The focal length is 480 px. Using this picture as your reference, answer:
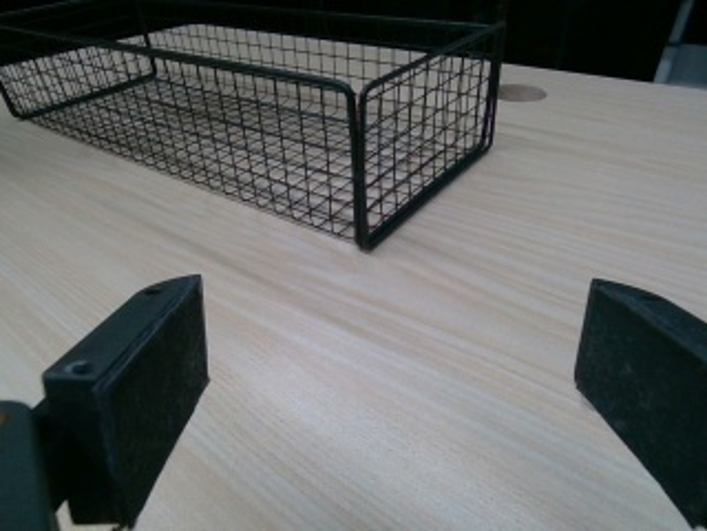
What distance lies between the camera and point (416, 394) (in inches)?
6.47

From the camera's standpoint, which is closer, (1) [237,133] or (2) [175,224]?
(2) [175,224]

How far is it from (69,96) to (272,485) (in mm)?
458

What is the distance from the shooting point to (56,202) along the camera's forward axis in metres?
0.29

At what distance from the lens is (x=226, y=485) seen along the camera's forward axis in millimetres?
141

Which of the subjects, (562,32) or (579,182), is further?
(562,32)

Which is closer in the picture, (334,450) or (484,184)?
(334,450)

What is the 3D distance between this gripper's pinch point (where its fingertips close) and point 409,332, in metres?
0.08

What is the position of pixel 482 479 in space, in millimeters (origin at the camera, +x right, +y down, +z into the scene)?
(37, 62, 140)

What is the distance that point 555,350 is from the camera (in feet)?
0.59

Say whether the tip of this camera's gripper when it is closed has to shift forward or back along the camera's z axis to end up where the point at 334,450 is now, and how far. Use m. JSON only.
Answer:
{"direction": "forward", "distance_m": 0.036}

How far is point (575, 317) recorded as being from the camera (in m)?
0.19

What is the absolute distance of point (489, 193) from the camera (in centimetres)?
27.4

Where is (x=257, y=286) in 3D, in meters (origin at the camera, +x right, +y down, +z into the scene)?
(-0.043, 0.009, 0.215)

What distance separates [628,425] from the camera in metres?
0.08

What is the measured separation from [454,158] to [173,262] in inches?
7.20

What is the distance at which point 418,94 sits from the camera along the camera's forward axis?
428 mm

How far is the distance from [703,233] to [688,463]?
0.706ft

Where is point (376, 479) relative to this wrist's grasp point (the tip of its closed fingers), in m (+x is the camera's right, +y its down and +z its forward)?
(0.000, 0.056, 0.028)

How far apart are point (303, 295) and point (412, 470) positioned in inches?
3.57

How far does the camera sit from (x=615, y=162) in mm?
300

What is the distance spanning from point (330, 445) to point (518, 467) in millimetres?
56

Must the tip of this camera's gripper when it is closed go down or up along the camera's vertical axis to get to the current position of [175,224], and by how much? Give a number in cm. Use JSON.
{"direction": "up", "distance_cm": 2.9}

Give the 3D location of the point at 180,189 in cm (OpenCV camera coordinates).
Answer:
(-10.7, -4.7, 29.4)

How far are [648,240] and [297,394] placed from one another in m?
0.18

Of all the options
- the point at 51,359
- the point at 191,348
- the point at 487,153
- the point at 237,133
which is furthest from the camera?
the point at 237,133

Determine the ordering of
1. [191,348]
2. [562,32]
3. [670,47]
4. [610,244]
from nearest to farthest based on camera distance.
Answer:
[191,348] < [610,244] < [562,32] < [670,47]
